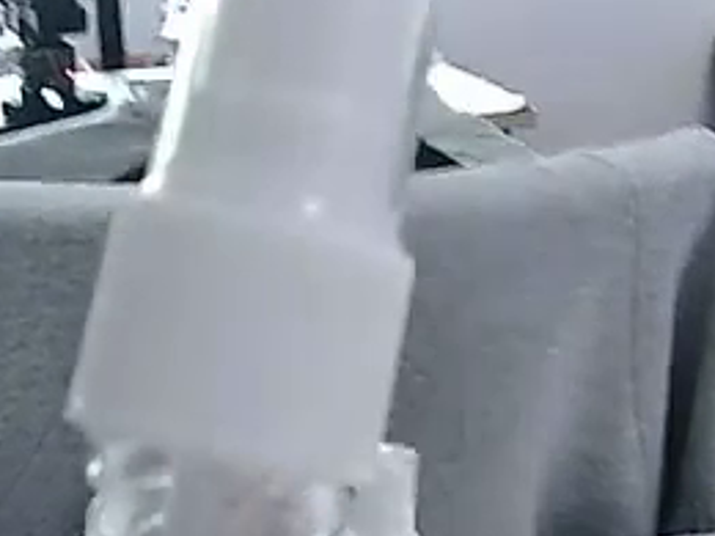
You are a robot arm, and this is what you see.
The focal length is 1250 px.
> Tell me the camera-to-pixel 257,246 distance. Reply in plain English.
From the viewpoint of this photo, pixel 257,246 is 11.5 cm away.
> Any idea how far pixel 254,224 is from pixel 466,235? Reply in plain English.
Between pixel 254,224 and pixel 466,235, the distance is 48.5 cm.
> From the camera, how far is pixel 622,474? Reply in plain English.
From the viewpoint of this photo, pixel 622,474 is 64.8 cm away.
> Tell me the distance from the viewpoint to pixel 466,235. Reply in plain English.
The range from the camera to pixel 466,235 is 59.7 cm.
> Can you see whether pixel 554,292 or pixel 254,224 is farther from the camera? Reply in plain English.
Between pixel 554,292 and pixel 254,224, the more distant from the lens is pixel 554,292.
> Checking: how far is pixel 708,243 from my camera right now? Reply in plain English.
Relative to the camera, pixel 708,243 sits at a depth of 63.3 cm.
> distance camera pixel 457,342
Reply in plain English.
From the viewpoint of this photo, pixel 457,342 is 61.0 cm away.
